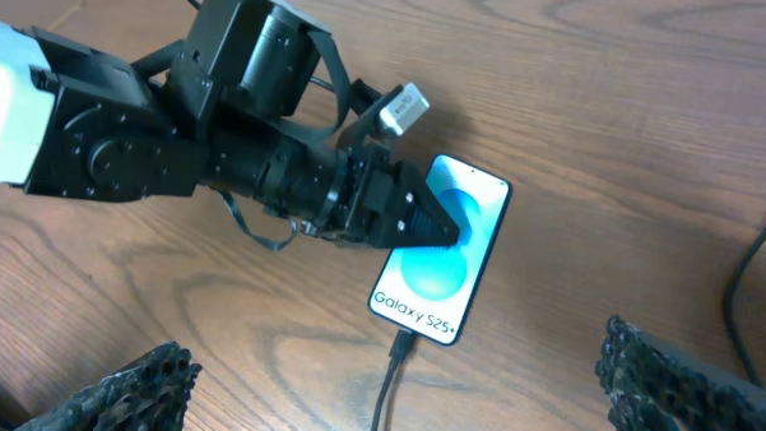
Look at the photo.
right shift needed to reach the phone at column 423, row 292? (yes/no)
Yes
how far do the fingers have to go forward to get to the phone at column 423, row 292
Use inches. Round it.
8 in
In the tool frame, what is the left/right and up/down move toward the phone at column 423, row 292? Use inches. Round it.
Right: 1 in, down: 5 in
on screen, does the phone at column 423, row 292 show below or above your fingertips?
Above
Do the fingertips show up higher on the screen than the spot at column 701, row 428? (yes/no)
Yes
